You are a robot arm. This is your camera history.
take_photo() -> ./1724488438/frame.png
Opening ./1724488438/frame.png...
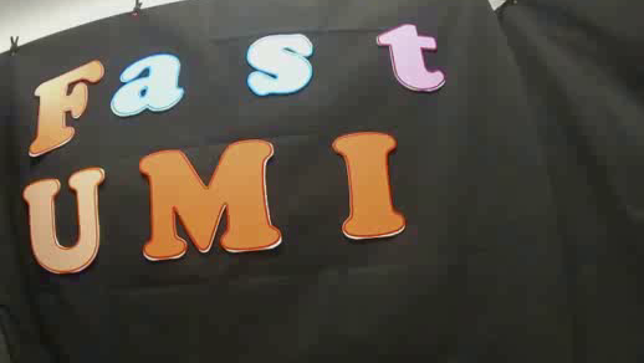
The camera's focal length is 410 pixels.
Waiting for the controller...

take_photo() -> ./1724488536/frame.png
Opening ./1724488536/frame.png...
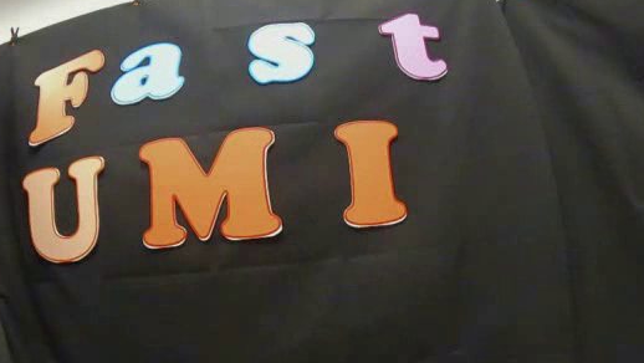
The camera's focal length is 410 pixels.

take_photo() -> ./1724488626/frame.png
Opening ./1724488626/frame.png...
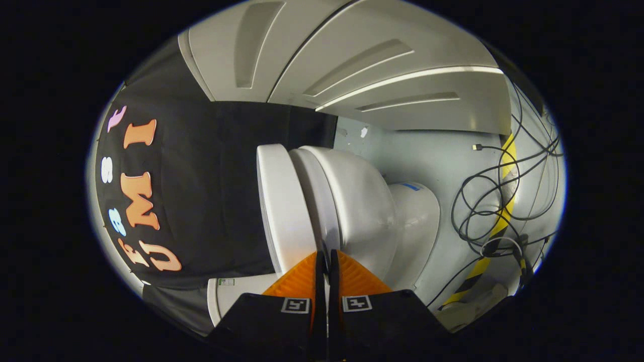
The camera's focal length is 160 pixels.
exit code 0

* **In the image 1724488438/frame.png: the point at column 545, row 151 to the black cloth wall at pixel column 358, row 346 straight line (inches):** 37.7
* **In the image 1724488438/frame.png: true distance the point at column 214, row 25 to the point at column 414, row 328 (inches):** 53.3
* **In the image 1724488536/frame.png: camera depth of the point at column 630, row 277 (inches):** 35.0
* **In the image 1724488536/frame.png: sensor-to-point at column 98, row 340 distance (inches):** 39.9
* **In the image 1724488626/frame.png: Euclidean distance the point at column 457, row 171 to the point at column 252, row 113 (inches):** 26.6
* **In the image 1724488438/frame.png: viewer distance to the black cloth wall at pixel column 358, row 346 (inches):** 38.8
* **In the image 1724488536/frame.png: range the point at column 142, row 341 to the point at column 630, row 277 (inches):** 56.5
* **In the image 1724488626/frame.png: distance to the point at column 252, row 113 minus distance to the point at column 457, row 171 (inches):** 12.6
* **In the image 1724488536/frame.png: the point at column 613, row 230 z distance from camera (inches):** 38.3
